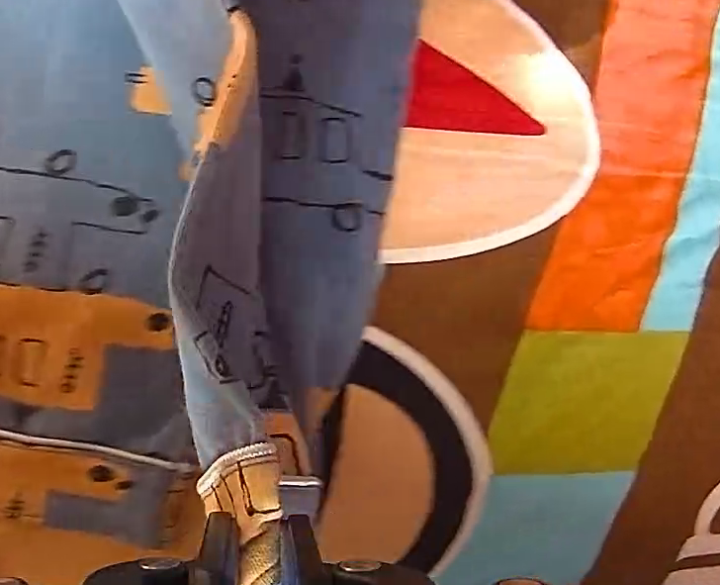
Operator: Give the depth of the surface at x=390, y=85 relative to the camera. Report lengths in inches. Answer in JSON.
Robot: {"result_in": 10.0}
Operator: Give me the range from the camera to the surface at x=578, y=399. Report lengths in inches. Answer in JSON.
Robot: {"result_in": 11.5}
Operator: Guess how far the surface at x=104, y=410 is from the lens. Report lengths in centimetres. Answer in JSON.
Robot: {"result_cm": 23.6}
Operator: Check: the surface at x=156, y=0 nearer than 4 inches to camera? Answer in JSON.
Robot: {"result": false}
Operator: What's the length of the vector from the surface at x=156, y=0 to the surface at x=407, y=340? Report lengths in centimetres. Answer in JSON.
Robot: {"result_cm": 14.5}
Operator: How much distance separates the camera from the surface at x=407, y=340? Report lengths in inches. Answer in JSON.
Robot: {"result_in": 10.5}
